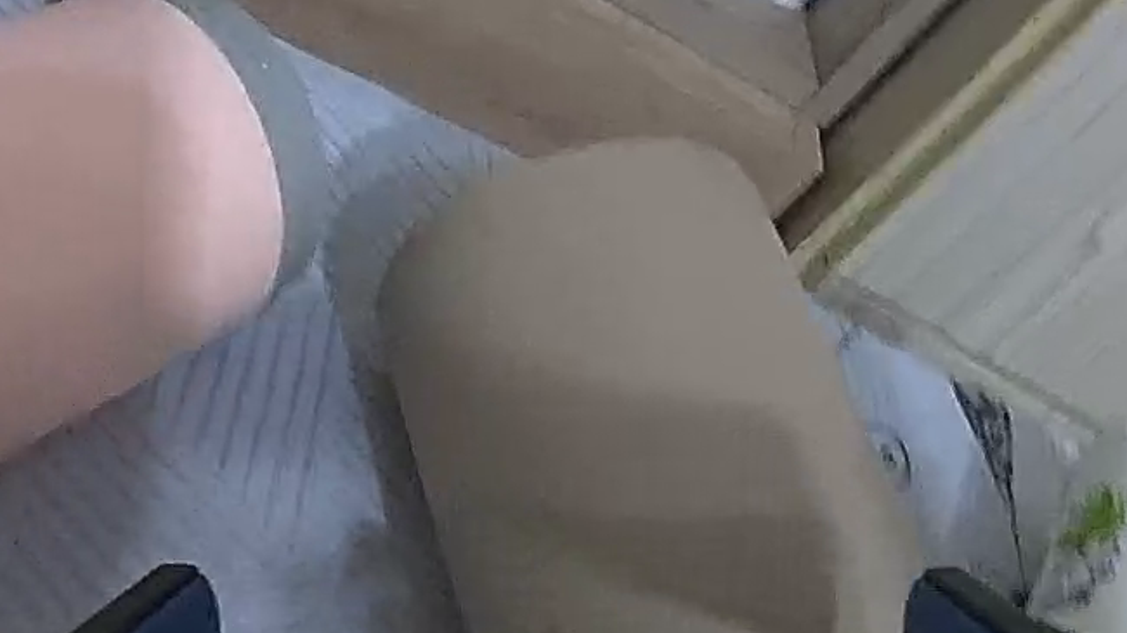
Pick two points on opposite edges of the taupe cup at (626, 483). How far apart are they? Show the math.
Physical size: about 7.3 cm
Edges: (434, 542), (861, 413)
Size in pixels = sqrt((861 - 434)^2 + (542 - 413)^2) = 446 px
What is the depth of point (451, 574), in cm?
21.4
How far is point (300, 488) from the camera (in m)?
0.227
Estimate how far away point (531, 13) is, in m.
0.575
